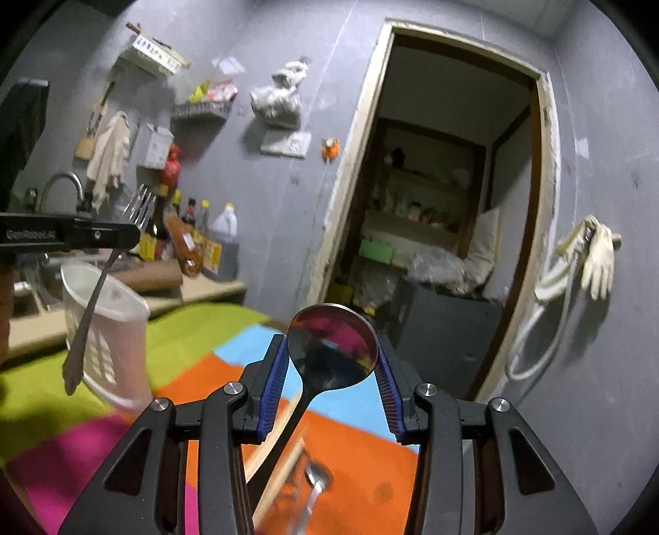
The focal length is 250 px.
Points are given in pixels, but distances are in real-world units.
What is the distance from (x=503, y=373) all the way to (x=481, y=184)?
5.185 feet

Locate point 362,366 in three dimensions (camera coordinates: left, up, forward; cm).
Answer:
(-1.6, -4.0, 10.5)

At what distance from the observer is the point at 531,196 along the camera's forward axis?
69.1 cm

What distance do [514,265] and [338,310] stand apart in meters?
1.287

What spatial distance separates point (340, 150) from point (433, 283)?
2.557 ft

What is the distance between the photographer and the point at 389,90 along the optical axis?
63.05 inches

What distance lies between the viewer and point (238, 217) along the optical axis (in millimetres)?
831

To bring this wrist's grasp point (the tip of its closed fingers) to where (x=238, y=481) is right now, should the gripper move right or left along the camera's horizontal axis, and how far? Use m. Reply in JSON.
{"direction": "left", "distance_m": 0.022}

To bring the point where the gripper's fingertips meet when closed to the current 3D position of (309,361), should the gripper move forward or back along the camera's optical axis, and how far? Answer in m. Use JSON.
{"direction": "back", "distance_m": 0.019}

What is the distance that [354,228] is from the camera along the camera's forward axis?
1.959 metres

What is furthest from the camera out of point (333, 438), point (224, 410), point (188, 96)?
point (188, 96)

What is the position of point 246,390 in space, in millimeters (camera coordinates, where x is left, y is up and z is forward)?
(27, -38, 75)

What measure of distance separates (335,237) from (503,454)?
768 mm

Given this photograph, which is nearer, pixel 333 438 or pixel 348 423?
pixel 333 438

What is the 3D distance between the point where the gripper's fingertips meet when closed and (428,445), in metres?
0.083

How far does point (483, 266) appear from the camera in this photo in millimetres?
1327

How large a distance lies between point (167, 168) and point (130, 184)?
17.0 cm

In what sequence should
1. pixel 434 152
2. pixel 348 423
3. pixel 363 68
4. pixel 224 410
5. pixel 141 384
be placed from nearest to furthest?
pixel 224 410, pixel 141 384, pixel 348 423, pixel 363 68, pixel 434 152

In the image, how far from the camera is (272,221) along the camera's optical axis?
2.643 ft

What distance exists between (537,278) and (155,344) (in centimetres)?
101.4

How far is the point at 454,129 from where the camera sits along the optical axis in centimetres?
166.6

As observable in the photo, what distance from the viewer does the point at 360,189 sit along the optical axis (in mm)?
1901

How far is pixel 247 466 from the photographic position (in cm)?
18.9

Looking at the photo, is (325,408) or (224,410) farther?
(325,408)

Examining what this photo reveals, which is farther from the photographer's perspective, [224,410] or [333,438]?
[333,438]

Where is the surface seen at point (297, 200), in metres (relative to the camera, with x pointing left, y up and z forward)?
(0.092, 0.238, 0.781)

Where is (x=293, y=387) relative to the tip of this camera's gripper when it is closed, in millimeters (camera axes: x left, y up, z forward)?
(51, -130, 220)
